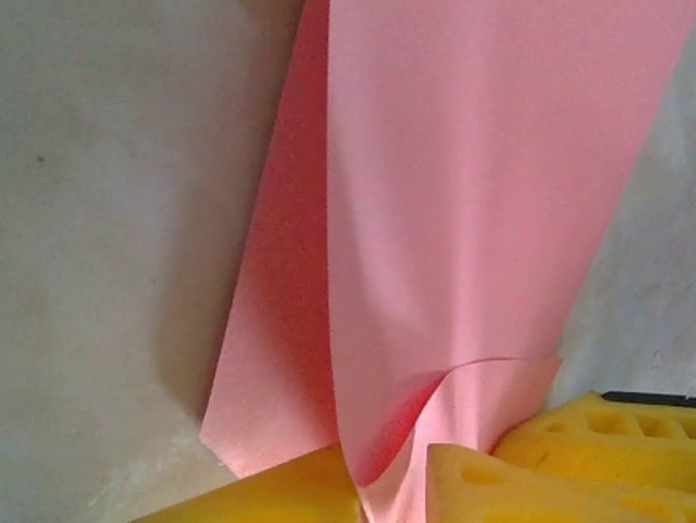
Hey, which is nearer the camera, pixel (316, 21) or the paper at (486, 144)? Reply in plain English.
Of pixel (316, 21) and the paper at (486, 144), the lower depth value goes to pixel (316, 21).
pixel (692, 209) or pixel (481, 292) nearer to camera
Reply in plain English.
Looking at pixel (692, 209) and pixel (481, 292), the camera sits closer to pixel (481, 292).
Tell me if pixel (666, 475) is nearer to the camera than 4 in. Yes or no?
no
Which of pixel (440, 319) and pixel (486, 483) is at the front, depth-wise? Reply in plain English.
Looking at pixel (440, 319) and pixel (486, 483), what sits nearer the lens is pixel (486, 483).
I'd like the distance from the camera to pixel (496, 436). Give it in inches. Round it. Reply in plain English.
The distance from the camera to pixel (496, 436) is 6 in.
Estimate the real-world distance between pixel (666, 475) and pixel (481, 292). Give it in inches. Round it. Reply in plain English.
The straight-line distance between pixel (666, 475) and pixel (481, 292) is 3 in.
